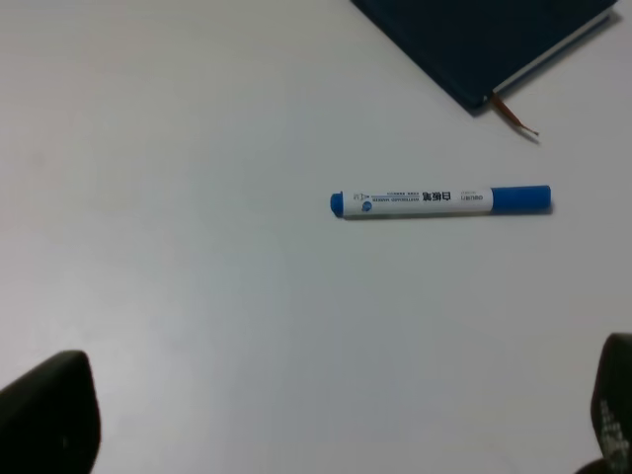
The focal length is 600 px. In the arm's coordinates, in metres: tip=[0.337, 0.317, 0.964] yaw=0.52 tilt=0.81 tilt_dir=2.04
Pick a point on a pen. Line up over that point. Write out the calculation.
Pen: at (525, 197)
Going straight down, the gripper lands at: (307, 456)
Error right in the picture ≈ 0.142 m
Error up in the picture ≈ 0.155 m
Picture right, in the arm's axes = (cos(yaw), sin(yaw)) = (cos(0.52), sin(0.52)) = (0.868, 0.497)
Picture up, in the arm's axes = (-sin(yaw), cos(yaw)) = (-0.497, 0.868)
Move = error right × picture right + error up × picture up = 0.142 × (0.868, 0.497) + 0.155 × (-0.497, 0.868) = (0.046, 0.205) m
Goal = tip + move = (0.337, 0.317) + (0.046, 0.205) = (0.383, 0.522) m
Distance to move = √(0.046² + 0.205²) = 0.210 m
Already lined up (within 0.02 m)? 0.210 ≥ 0.02, so no
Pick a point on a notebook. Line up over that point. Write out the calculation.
Notebook: at (475, 46)
Going straight down, the gripper lands at: (307, 456)
Error right in the picture ≈ 0.122 m
Error up in the picture ≈ 0.278 m
Picture right, in the arm's axes = (cos(yaw), sin(yaw)) = (cos(0.52), sin(0.52)) = (0.868, 0.497)
Picture up, in the arm's axes = (-sin(yaw), cos(yaw)) = (-0.497, 0.868)
Move = error right × picture right + error up × picture up = 0.122 × (0.868, 0.497) + 0.278 × (-0.497, 0.868) = (-0.032, 0.302) m
Goal = tip + move = (0.337, 0.317) + (-0.032, 0.302) = (0.305, 0.619) m
Distance to move = √((-0.032)² + 0.302²) = 0.304 m
Already lined up (within 0.02 m)? 0.304 ≥ 0.02, so no
